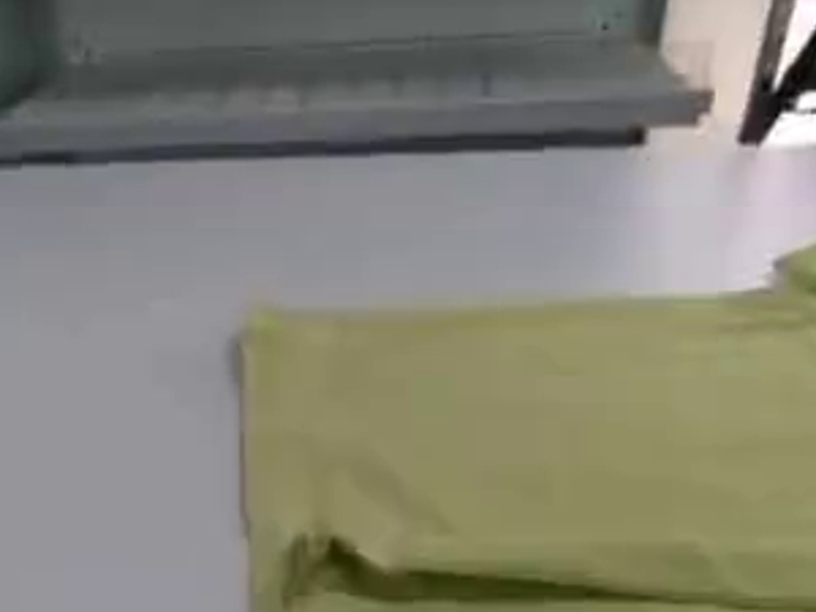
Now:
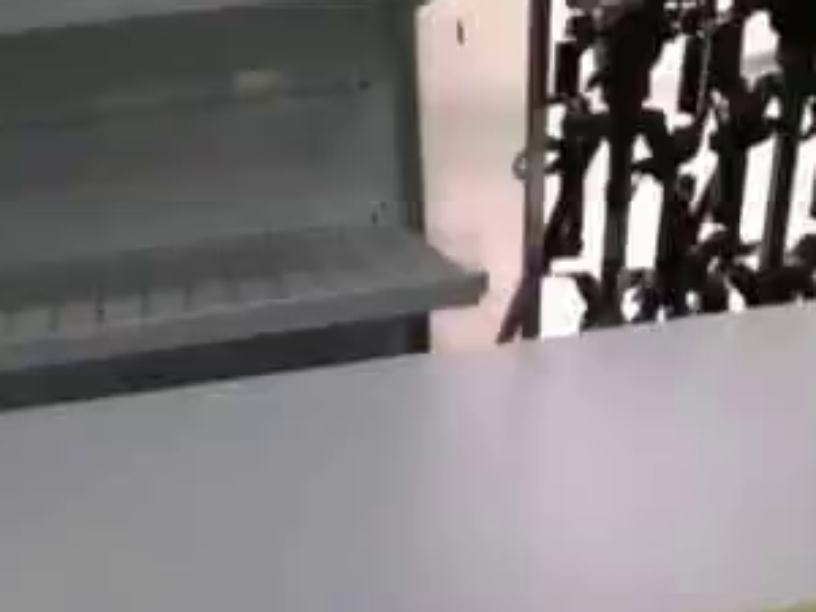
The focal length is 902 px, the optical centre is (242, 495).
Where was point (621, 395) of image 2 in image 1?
[794, 203]
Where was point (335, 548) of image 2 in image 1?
[466, 293]
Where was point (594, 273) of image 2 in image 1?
out of view
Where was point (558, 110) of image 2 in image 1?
out of view
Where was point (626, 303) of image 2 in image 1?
out of view
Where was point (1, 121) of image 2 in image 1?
out of view
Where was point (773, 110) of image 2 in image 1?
out of view
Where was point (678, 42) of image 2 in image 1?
out of view
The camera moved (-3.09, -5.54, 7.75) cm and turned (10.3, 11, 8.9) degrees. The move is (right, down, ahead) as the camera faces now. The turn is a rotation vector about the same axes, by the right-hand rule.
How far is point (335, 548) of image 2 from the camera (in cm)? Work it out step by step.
Same point in image 1: (466, 293)
Lens distortion: small
Corrected for the turn = (466, 293) rotated by (-10.3, -11, -8.9) degrees = (266, 444)
Parallax in y = 444 - 548 = -104 px
Pixels from centre = 444 - 495 = -51 px
Depth = (focal length * move down - pixels from centre * move ahead) / parallax = (902 * (-5.54) - (-51) * 7.75) / (-104) = (-4997.08 - (-395.25)) / (-104) = -4601.83 / (-104) = 44.2 cm
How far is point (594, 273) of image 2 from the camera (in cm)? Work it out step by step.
Same point in image 1: out of view, so can't triangulate
Depth by eye ≈ 133.0 cm
